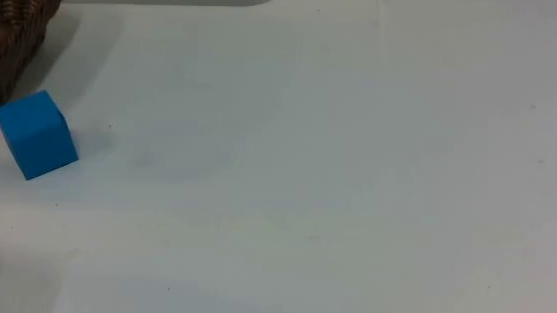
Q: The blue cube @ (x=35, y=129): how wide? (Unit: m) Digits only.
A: 0.050
